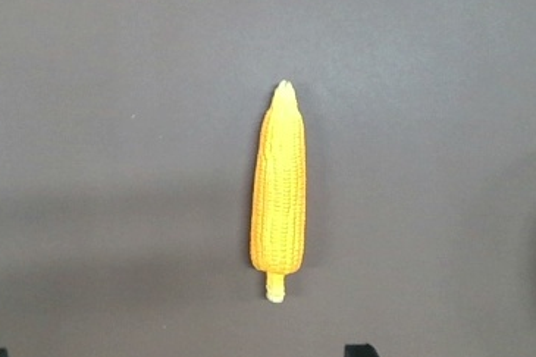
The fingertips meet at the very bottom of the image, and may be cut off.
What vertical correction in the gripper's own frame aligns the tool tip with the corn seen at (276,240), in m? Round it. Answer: Move the gripper 0.07 m down.
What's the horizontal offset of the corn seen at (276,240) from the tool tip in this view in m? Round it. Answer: 0.07 m right or so.
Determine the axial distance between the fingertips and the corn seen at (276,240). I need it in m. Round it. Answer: Estimated 0.35 m.
